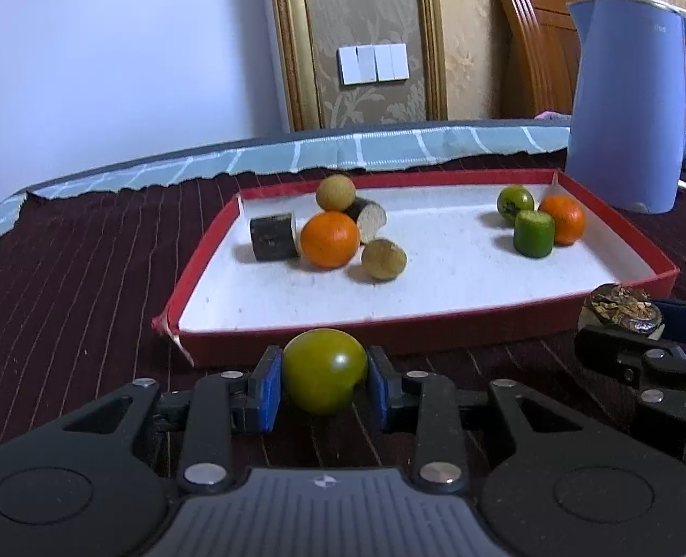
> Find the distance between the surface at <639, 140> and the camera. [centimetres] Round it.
31 centimetres
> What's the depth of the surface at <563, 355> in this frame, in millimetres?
206 millimetres
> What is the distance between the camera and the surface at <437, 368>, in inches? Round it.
8 inches
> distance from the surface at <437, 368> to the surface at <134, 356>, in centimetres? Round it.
19 centimetres
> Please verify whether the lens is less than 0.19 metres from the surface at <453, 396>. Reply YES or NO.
YES
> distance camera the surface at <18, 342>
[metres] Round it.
0.25 metres
